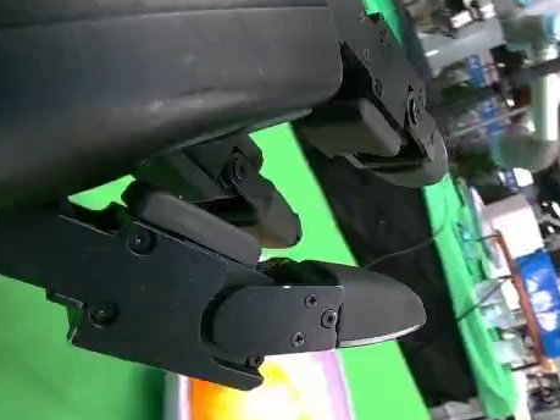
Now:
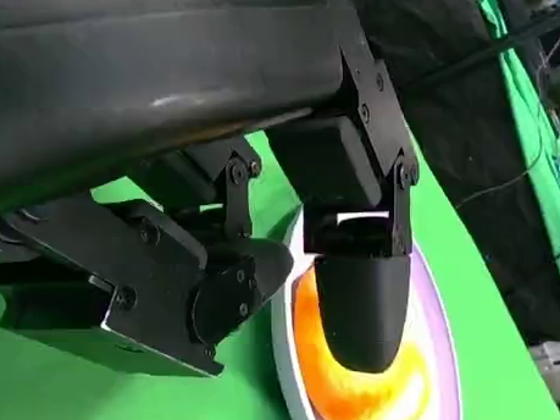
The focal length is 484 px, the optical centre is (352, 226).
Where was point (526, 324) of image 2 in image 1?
[429, 383]
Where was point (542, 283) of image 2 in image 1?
[445, 344]
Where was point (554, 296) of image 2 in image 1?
[456, 356]
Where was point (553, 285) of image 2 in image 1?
[455, 346]
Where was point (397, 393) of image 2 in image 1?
out of view
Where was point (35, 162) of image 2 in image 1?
on the gripper
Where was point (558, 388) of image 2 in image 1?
out of view
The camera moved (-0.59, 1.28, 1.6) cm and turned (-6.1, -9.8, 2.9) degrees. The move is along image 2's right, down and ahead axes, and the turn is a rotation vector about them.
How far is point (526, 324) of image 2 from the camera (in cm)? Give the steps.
Same point in image 1: (429, 383)
Lens distortion: small
Corrected for the turn = (429, 383) rotated by (6.1, 9.8, -2.9) degrees = (520, 327)
Disparity in x = 520 - 526 = -6 px, too small to triangulate
Depth by eye ~ 100.8 cm
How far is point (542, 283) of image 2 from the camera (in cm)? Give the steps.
Same point in image 1: (445, 344)
Lens distortion: small
Corrected for the turn = (445, 344) rotated by (6.1, 9.8, -2.9) degrees = (537, 288)
Disparity in x = 537 - 542 = -5 px, too small to triangulate
Depth by eye ~ 95.6 cm
